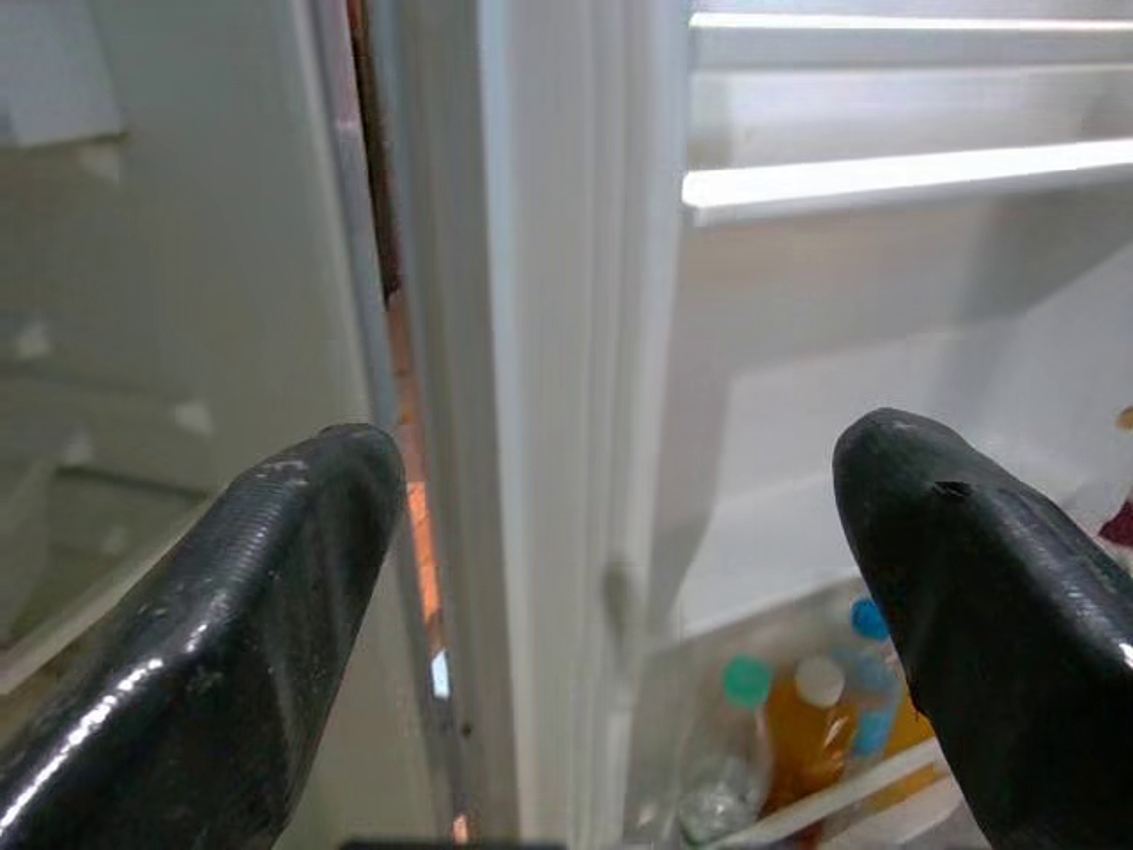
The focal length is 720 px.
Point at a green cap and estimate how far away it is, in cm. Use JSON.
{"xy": [746, 673], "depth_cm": 43.9}
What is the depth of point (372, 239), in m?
0.273
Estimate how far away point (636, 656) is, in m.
0.295
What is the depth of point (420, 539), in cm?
34.4
